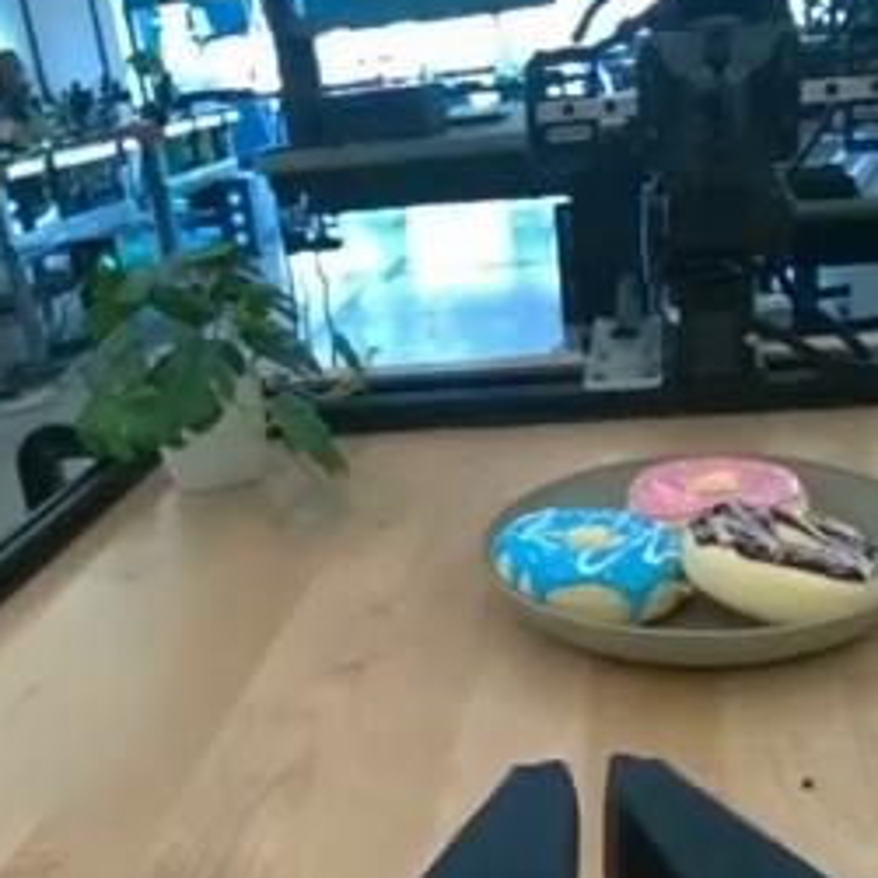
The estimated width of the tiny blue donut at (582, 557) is 3.0 inches.
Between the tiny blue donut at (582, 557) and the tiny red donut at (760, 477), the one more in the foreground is the tiny blue donut.
